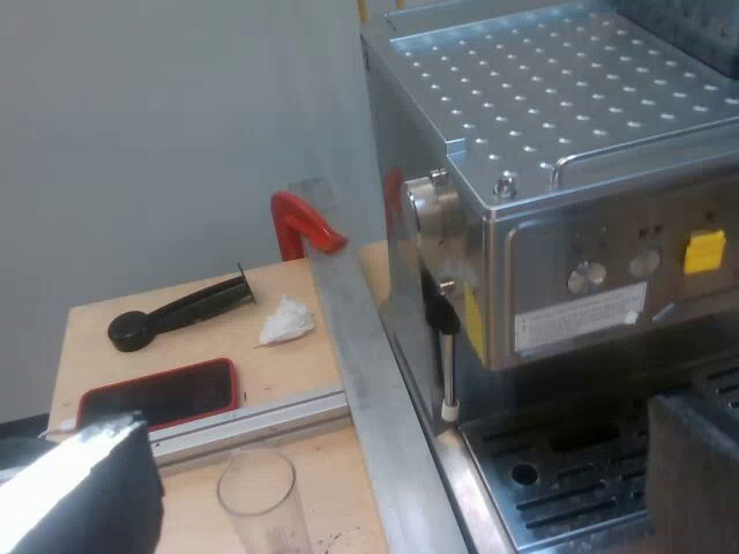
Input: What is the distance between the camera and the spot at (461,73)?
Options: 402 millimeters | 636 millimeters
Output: 402 millimeters
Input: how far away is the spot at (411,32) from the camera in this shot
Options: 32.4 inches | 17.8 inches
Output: 17.8 inches
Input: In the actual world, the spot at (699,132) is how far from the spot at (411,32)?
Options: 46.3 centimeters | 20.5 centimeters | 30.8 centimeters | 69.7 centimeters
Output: 20.5 centimeters
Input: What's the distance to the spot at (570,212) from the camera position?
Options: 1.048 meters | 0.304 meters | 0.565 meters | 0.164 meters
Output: 0.304 meters
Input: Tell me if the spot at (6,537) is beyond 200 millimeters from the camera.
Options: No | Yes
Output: No
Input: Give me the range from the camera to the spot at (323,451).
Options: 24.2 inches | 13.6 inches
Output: 24.2 inches
